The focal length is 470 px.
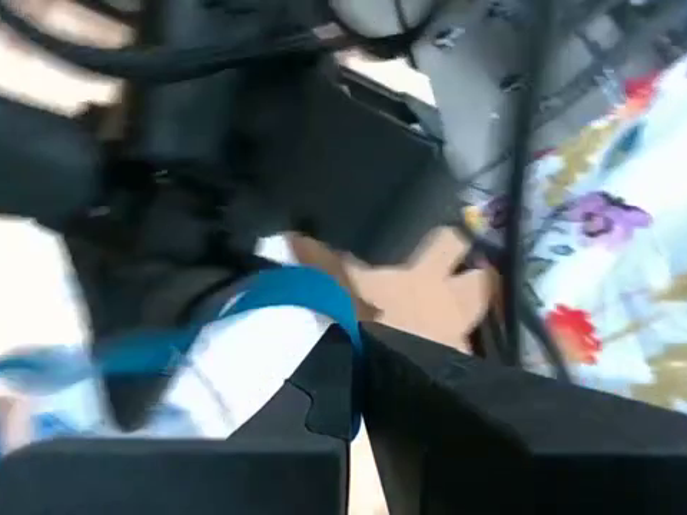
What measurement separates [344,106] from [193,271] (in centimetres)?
6.4

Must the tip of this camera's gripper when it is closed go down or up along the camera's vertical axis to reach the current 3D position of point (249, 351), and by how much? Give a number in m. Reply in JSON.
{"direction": "down", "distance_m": 0.044}

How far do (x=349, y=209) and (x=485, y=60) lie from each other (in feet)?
11.084

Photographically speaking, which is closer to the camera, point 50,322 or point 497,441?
point 497,441

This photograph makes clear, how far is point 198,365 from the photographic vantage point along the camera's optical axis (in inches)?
11.15

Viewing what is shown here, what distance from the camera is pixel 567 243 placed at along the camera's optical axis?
50.47 inches

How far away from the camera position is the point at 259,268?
0.518 ft

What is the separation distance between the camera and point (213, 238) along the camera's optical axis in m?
0.141

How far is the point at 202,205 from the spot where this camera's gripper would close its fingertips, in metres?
0.061

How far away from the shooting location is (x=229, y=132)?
4.90 inches

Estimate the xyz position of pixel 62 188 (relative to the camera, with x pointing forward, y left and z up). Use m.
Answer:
(0.086, 0.055, 0.014)

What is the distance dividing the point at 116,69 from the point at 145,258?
5.1 cm

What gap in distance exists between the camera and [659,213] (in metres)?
1.113

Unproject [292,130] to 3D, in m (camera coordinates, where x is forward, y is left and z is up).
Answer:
(0.125, 0.014, 0.034)

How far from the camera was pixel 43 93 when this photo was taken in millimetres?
315

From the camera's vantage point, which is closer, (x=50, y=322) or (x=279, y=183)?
(x=279, y=183)

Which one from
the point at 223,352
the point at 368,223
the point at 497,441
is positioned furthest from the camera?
the point at 223,352

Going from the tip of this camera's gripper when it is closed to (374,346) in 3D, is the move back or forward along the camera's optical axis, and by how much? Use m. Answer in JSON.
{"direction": "back", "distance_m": 0.020}

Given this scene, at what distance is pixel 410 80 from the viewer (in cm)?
63.8

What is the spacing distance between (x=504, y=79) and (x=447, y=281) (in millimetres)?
3131

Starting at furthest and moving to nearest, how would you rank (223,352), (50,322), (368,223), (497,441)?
(223,352) → (50,322) → (368,223) → (497,441)

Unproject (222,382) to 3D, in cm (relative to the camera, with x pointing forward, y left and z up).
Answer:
(28.7, 7.7, -7.9)

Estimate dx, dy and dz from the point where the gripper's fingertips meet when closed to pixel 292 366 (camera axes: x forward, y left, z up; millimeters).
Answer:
(211, 38, -57)

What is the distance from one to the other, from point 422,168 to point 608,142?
1.350 m

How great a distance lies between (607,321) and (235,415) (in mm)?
1113

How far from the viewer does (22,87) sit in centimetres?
30.8

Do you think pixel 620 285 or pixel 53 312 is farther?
pixel 620 285
